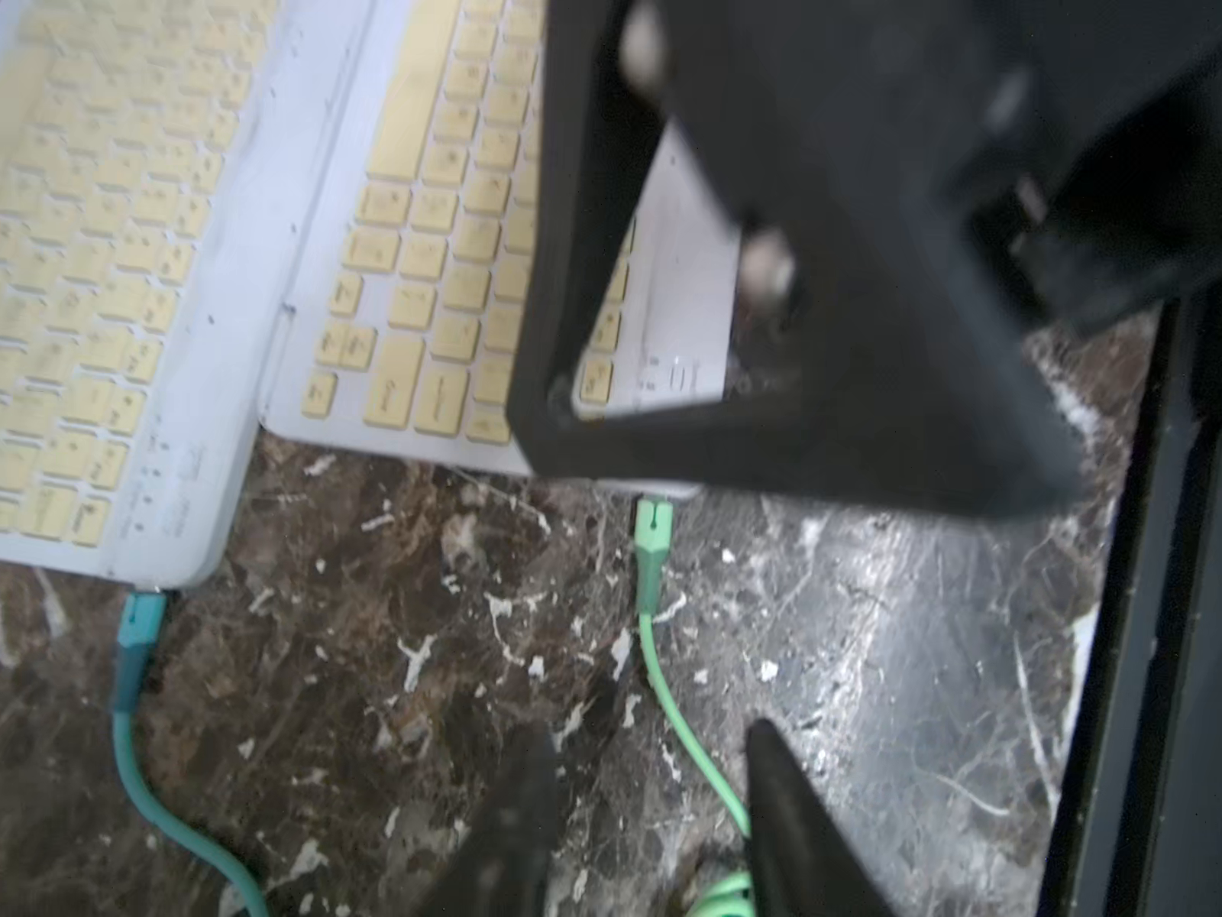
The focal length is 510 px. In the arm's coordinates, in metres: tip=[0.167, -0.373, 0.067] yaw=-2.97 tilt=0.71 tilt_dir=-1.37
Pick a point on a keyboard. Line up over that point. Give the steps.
Keyboard: at (392, 380)
Spot straight below the gripper: (653, 695)
Error right in the image ≈ -0.084 m
Error up in the image ≈ 0.090 m
Image right, in the arm's axes = (cos(yaw), sin(yaw)) = (cos(-2.97), sin(-2.97)) = (-0.985, -0.171)
Image up, in the arm's axes = (-sin(yaw), cos(yaw)) = (0.171, -0.985)
Move = error right × image right + error up × image up = -0.084 × (-0.985, -0.171) + 0.090 × (0.171, -0.985) = (0.098, -0.074) m
Target = tip + move = (0.167, -0.373) + (0.098, -0.074) = (0.265, -0.447) m
Length of the move = √(0.098² + (-0.074)²) = 0.123 m
Lined up before moving (within 0.02 m)? 0.123 ≥ 0.02, so no
